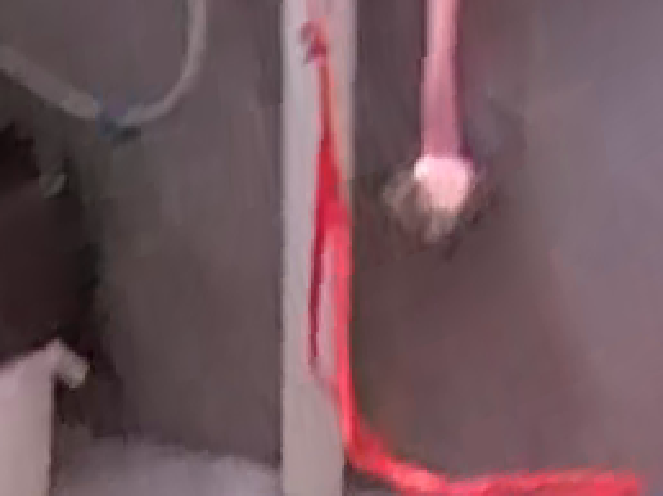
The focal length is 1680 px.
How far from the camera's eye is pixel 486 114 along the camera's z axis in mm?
1163

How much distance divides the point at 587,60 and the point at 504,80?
5.8cm

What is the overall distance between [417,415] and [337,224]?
20.1 centimetres

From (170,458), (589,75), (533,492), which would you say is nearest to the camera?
(533,492)

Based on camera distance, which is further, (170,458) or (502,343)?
(170,458)

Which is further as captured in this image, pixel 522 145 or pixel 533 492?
pixel 522 145

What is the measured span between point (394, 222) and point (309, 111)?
0.10m

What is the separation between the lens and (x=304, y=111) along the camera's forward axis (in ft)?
3.86

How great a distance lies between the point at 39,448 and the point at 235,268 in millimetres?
196

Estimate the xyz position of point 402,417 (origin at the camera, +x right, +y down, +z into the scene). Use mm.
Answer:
(52, 124, 1218)

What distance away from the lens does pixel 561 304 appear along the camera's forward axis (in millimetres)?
1221

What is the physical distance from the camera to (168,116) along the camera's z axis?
1.23 m

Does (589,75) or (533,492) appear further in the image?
(589,75)

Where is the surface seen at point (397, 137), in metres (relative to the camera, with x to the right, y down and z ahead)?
(0.045, -0.076, 1.151)

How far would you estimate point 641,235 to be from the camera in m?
1.22

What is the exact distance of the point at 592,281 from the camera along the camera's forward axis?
4.000 feet

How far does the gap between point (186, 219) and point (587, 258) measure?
29.2 cm

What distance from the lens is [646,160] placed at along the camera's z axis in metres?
1.19

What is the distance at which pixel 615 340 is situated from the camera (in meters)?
1.24

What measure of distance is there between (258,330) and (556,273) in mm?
255

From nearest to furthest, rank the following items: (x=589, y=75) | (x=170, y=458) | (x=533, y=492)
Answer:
(x=533, y=492) < (x=589, y=75) < (x=170, y=458)

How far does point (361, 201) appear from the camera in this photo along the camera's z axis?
1.15 m

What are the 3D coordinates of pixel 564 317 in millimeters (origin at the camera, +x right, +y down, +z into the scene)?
(171, 51, 1226)
